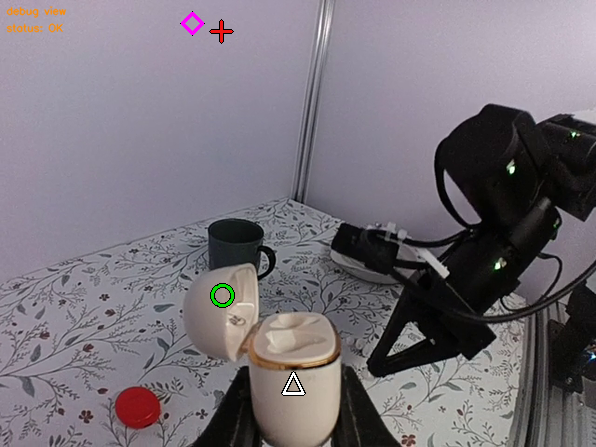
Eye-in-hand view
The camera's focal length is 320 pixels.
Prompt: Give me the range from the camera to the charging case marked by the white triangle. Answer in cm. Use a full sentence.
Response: The depth of the charging case marked by the white triangle is 6.1 centimetres.

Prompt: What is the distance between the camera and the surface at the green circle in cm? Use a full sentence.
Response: Seen from the camera, the surface at the green circle lies at a depth of 6.8 centimetres.

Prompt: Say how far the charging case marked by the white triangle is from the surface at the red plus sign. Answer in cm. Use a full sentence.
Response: The actual distance between the charging case marked by the white triangle and the surface at the red plus sign is close to 67.3 centimetres.

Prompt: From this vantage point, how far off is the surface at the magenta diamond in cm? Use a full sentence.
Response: The depth of the surface at the magenta diamond is 50.7 centimetres.

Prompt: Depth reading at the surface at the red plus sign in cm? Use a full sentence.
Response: Along the camera's viewing axis, the surface at the red plus sign is 56.3 centimetres out.

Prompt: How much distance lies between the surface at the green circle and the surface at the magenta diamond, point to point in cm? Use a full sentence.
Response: The estimated distance from the surface at the magenta diamond to the surface at the green circle is 61.5 centimetres.

